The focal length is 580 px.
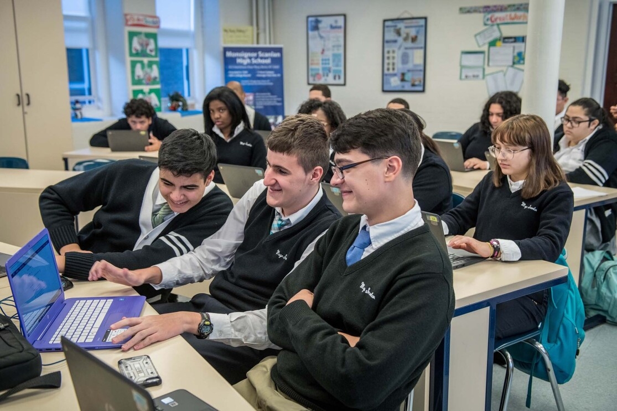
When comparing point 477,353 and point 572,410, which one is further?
point 572,410

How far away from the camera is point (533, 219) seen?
7.86ft

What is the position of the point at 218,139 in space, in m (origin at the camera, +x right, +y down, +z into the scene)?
(-0.67, -0.50, 4.34)

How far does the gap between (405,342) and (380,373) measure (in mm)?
86

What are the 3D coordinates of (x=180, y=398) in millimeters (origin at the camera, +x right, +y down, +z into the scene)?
(-283, 425, 1274)

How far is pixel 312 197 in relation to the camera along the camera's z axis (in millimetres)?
1970

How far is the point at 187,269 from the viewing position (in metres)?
2.12

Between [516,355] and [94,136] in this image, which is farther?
[94,136]

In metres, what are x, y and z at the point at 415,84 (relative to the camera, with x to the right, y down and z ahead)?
(1.39, -1.57, 7.53)

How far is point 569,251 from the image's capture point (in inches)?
132

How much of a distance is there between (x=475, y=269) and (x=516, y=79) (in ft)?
17.0

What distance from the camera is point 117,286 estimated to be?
199cm

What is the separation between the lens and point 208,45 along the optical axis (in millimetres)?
8250

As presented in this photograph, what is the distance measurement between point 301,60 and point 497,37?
291 centimetres

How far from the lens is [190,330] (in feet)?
5.42

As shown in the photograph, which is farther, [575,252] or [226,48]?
[226,48]

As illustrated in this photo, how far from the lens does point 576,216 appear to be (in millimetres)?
3287

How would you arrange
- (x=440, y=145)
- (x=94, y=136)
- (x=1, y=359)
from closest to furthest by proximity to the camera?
(x=1, y=359) < (x=440, y=145) < (x=94, y=136)

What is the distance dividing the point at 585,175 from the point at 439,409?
2.49m

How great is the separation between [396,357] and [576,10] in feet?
19.9

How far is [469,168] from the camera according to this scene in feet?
14.8

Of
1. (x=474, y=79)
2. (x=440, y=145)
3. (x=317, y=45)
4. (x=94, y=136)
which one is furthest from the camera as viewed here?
(x=317, y=45)

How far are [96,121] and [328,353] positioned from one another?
19.7ft
